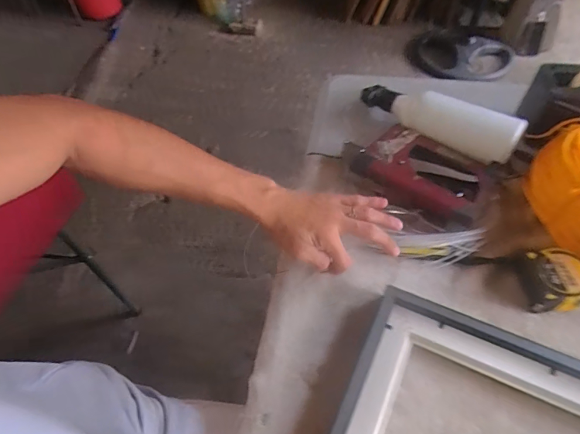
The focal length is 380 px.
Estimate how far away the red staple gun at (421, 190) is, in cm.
50.3
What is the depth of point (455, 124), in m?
0.514
